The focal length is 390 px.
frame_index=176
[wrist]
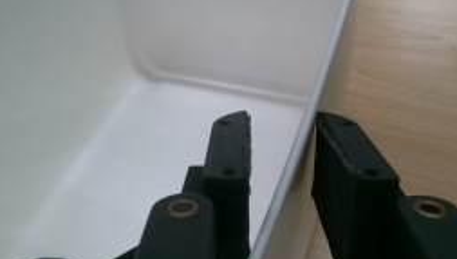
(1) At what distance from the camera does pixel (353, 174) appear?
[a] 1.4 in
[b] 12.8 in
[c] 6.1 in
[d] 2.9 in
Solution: d
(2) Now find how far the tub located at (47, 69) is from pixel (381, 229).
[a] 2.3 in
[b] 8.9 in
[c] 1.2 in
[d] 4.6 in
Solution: b
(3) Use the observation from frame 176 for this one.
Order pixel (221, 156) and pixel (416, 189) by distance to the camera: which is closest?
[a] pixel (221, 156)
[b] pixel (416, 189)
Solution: a
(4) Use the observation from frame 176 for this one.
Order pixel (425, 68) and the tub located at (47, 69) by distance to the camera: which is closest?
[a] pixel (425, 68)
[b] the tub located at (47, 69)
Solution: b
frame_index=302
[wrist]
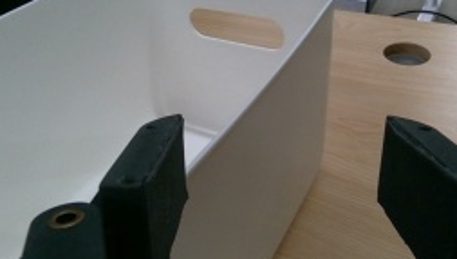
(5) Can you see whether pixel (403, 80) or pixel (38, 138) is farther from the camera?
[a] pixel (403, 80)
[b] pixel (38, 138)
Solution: a
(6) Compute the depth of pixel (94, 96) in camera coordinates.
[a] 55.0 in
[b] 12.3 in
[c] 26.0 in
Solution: b
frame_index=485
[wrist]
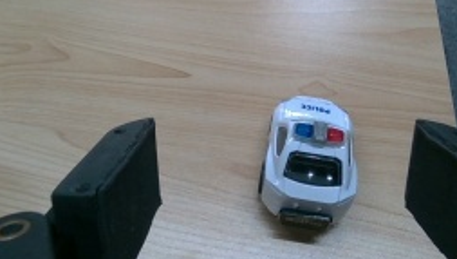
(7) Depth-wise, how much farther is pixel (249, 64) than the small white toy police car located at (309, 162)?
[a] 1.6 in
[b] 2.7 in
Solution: b
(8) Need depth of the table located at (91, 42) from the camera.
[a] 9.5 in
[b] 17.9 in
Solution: a
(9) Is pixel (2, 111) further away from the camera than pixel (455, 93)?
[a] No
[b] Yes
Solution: a
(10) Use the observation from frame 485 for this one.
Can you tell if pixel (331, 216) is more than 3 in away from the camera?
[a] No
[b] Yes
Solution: b
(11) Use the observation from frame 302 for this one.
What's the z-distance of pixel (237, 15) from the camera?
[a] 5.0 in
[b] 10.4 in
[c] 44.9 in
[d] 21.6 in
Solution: d
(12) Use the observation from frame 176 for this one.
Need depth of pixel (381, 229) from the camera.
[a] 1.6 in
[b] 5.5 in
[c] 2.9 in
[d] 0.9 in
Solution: c
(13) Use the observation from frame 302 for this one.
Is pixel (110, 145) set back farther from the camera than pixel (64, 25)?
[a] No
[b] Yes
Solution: b
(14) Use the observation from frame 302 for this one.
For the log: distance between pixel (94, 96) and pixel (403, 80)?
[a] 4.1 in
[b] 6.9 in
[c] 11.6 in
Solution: c
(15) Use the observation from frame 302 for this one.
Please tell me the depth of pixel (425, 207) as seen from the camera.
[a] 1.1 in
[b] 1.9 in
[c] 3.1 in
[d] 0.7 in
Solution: c
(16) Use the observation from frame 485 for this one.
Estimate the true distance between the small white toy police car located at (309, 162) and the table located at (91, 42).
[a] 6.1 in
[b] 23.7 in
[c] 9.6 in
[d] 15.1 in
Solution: a
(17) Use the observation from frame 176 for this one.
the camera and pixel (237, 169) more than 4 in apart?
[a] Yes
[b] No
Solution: b
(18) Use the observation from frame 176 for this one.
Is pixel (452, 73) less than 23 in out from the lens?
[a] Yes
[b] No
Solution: a
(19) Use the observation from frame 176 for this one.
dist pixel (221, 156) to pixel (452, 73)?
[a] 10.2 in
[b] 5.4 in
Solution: a
